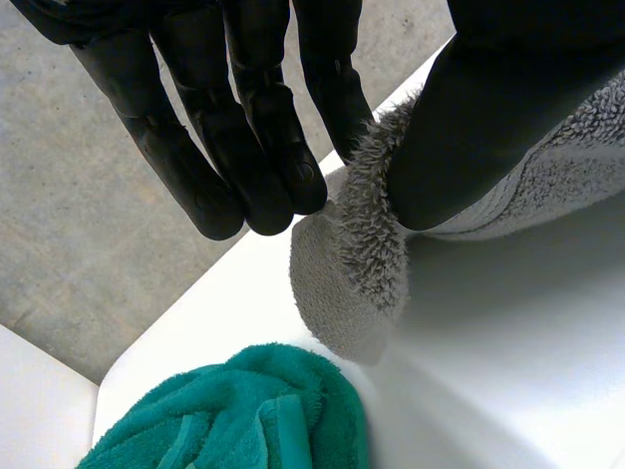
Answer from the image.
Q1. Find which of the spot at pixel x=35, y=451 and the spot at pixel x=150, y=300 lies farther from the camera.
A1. the spot at pixel x=150, y=300

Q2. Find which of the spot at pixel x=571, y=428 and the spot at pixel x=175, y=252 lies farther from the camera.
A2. the spot at pixel x=175, y=252

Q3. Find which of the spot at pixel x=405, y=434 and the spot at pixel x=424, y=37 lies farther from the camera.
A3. the spot at pixel x=424, y=37

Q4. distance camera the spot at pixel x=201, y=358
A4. about 42.7 centimeters

